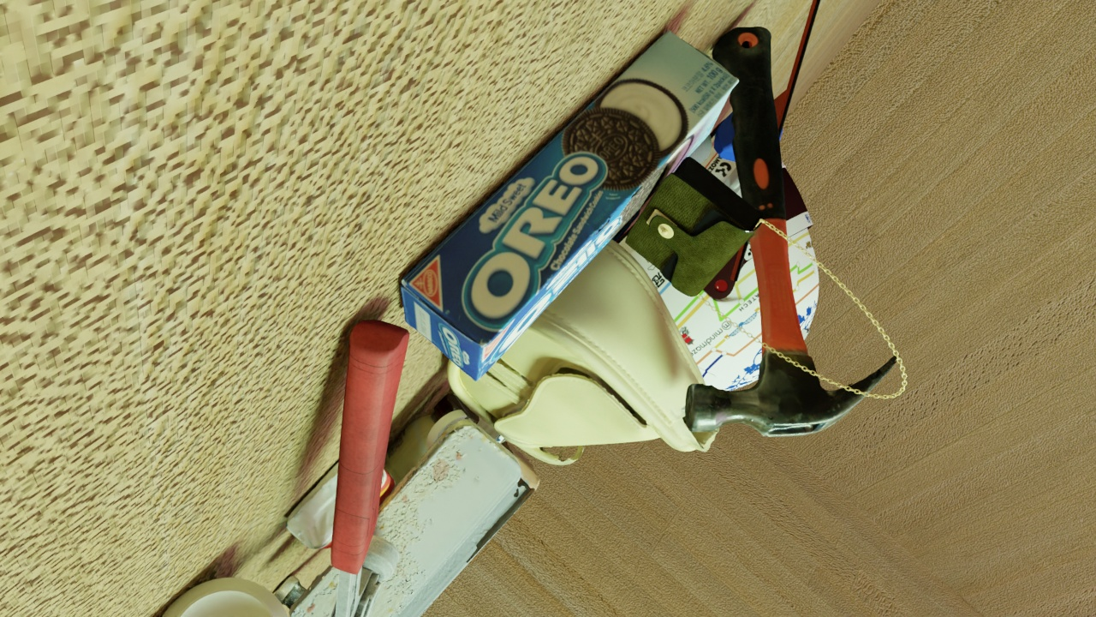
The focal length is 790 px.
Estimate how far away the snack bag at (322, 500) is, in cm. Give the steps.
Edges: (304, 545), (384, 470)
Physical span parallel to the image plane ≈ 8.7 cm
Span in the image = √((384 − 304)² + (545 − 470)²) = 110 px
Distance from the camera = focal length × physical span ÷ span in the image = 790 × 8.7 ÷ 110 = 62.5 cm
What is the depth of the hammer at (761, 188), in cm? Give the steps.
Edges: (767, 30), (736, 423)
Physical span parallel to the image plane ≈ 27.9 cm
Span in the image = √((767 − 736)² + (423 − 30)²) = 394 px
Distance from the camera = focal length × physical span ÷ span in the image = 790 × 27.9 ÷ 394 = 55.9 cm
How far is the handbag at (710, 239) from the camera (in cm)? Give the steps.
Edges: (667, 178), (807, 333)
Physical span parallel to the image plane ≈ 12.1 cm
Span in the image = √((807 − 667)² + (333 − 178)²) = 209 px
Distance from the camera = focal length × physical span ÷ span in the image = 790 × 12.1 ÷ 209 = 45.7 cm
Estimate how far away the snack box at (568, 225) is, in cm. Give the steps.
Edges: (703, 53), (429, 340)
Physical span parallel to the image plane ≈ 22.1 cm
Span in the image = √((703 − 429)² + (340 − 53)²) = 397 px
Distance from the camera = focal length × physical span ÷ span in the image = 790 × 22.1 ÷ 397 = 44.0 cm
